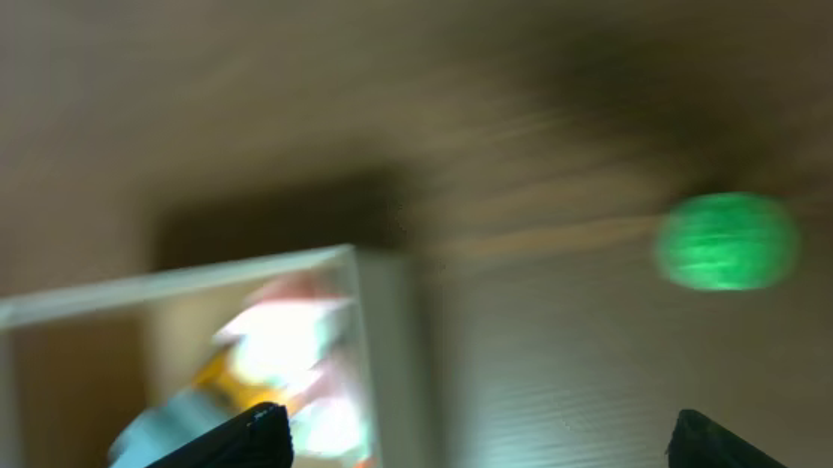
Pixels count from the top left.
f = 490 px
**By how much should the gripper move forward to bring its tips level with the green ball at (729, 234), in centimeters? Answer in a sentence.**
Along the gripper's pointing direction, the green ball at (729, 234) lies ahead of the fingertips by 16.2 centimeters.

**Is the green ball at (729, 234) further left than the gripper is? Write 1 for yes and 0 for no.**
0

